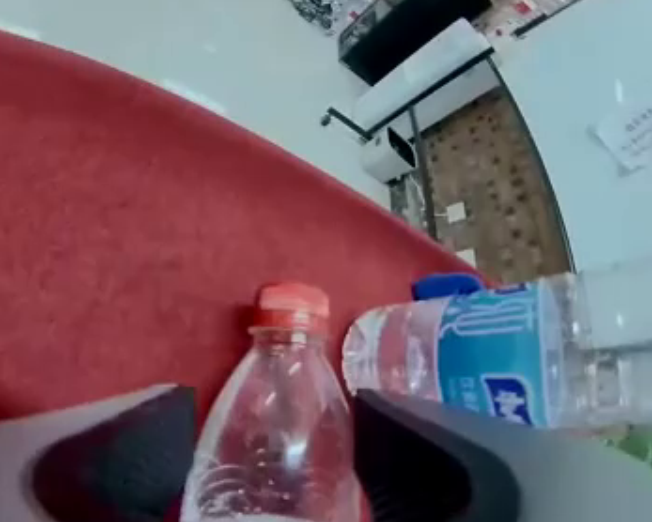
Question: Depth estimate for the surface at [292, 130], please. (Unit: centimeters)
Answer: 139.8 centimeters

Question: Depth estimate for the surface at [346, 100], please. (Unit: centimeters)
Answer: 177.9 centimeters

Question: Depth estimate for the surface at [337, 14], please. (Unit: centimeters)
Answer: 186.8 centimeters

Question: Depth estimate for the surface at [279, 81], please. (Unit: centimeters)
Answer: 142.2 centimeters

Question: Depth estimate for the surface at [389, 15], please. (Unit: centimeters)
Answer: 152.9 centimeters

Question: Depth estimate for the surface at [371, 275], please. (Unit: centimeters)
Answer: 19.1 centimeters

